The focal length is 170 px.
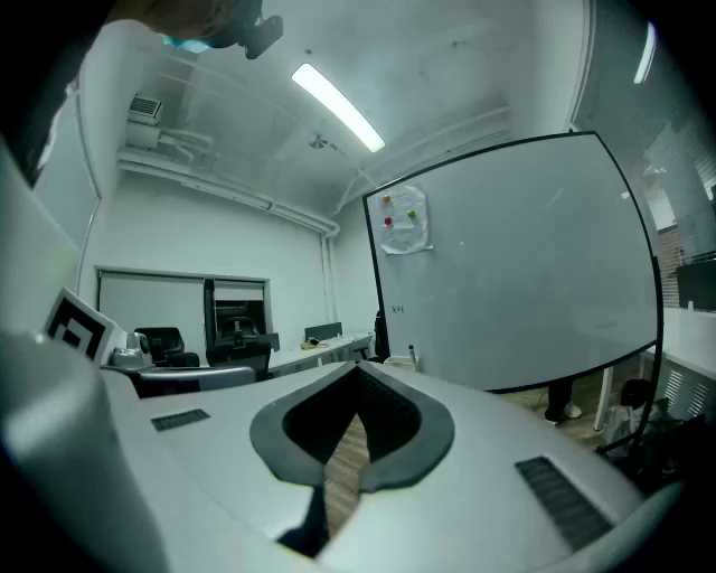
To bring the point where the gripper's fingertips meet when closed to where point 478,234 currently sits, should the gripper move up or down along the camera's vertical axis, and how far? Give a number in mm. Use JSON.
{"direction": "up", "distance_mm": 222}

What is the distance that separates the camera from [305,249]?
9.292 ft

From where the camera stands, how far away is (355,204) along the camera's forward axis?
3.143 meters

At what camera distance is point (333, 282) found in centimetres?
318.8

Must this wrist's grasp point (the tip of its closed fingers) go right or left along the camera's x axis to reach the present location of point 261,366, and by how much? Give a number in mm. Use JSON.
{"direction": "left", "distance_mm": 814}

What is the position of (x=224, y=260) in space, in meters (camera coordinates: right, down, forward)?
(-1.699, -0.294, 1.820)

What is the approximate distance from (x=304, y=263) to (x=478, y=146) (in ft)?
11.084

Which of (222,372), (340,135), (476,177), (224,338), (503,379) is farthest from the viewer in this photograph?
(340,135)

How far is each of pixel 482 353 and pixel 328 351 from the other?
6.018 feet

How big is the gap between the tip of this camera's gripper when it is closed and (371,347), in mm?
2867

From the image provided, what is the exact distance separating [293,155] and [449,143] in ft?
7.773

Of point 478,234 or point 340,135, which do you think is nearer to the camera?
point 478,234

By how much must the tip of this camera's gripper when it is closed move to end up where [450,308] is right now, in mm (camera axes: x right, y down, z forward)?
(327, 34, 438)

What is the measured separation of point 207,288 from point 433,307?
2.381 metres

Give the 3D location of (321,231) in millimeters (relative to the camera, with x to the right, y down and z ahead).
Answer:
(-677, -969, 3030)

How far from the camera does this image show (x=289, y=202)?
2388 mm

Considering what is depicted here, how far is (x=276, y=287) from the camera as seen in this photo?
2.320m

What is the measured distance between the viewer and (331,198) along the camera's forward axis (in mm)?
3126

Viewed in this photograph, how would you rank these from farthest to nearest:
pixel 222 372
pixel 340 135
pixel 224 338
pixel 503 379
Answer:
pixel 340 135 > pixel 224 338 > pixel 503 379 > pixel 222 372

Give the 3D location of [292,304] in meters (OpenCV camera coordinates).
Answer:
(-0.991, 0.326, 2.456)

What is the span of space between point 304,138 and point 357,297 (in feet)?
8.583

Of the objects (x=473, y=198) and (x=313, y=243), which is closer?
(x=473, y=198)

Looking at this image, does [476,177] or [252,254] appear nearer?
[476,177]

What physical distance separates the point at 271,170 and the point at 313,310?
7.703 ft

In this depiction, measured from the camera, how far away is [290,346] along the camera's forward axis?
7.405 ft

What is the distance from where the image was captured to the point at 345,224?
323.7 centimetres

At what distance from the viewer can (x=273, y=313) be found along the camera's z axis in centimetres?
220.5
